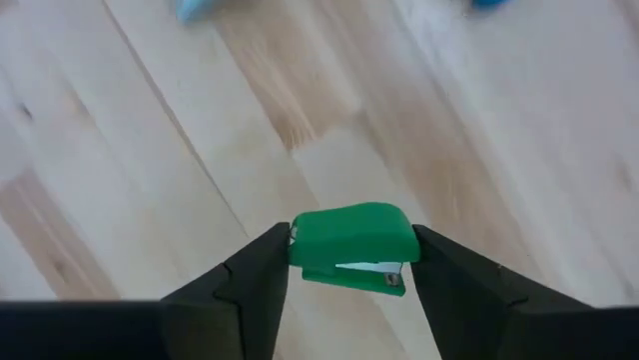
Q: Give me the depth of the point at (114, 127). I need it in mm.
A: Depth: 179 mm.
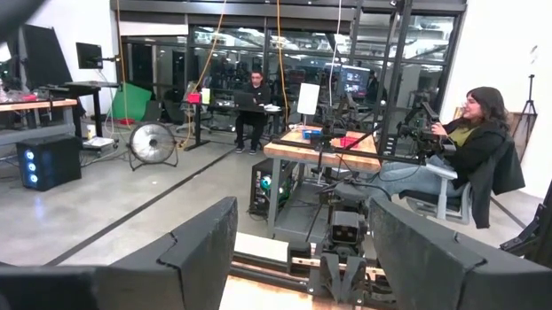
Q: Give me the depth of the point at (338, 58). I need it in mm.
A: Depth: 4472 mm.
